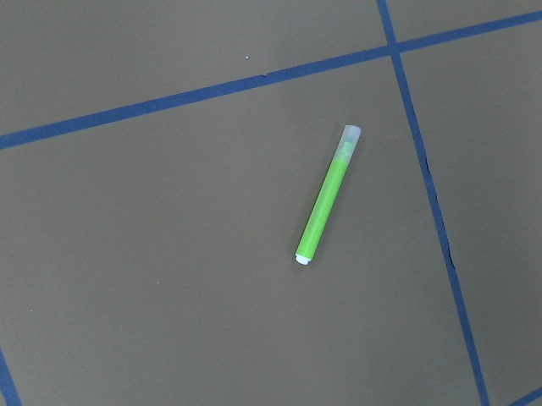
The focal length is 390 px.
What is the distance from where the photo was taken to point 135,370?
12.79 inches

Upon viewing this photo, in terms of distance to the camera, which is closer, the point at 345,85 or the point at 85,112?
the point at 85,112

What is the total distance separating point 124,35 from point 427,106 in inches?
11.26

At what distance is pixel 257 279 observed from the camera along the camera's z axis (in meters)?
0.350

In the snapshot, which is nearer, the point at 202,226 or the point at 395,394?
the point at 202,226

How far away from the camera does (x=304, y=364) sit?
36.3cm

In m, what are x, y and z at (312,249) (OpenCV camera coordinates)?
(0.037, 0.040, 0.349)

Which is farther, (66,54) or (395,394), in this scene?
(395,394)

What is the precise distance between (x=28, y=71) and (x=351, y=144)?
10.65 inches

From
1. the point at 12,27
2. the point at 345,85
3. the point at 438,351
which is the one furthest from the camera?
the point at 438,351

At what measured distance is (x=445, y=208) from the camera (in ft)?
1.306

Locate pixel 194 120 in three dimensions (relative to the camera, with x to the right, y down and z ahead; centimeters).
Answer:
(-6.5, -7.1, 33.3)

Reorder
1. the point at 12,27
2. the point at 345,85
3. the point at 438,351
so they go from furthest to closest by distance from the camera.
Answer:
the point at 438,351 > the point at 345,85 > the point at 12,27

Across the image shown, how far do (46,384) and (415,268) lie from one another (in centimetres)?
34.0

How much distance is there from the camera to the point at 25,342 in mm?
304

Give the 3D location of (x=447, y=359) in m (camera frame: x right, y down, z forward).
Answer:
(0.181, 0.158, 0.402)

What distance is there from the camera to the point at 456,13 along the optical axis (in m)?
0.398

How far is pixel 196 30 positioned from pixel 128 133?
0.105 metres

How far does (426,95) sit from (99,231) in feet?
1.078

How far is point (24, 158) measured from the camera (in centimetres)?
30.1

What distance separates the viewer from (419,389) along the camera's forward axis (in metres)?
0.394

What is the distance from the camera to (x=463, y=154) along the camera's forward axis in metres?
0.402

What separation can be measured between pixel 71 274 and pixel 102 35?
0.193m
